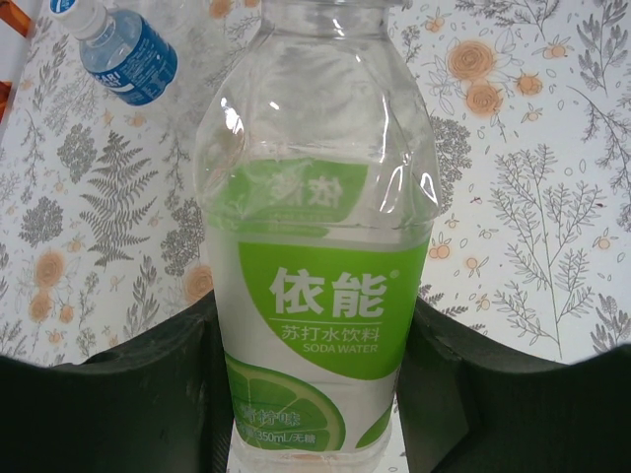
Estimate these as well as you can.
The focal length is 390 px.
**Question:** Is the gap between the fingertips and the blue-label bottle located at x=128, y=53 smaller than 580 mm? Reply YES or NO.
**Answer:** YES.

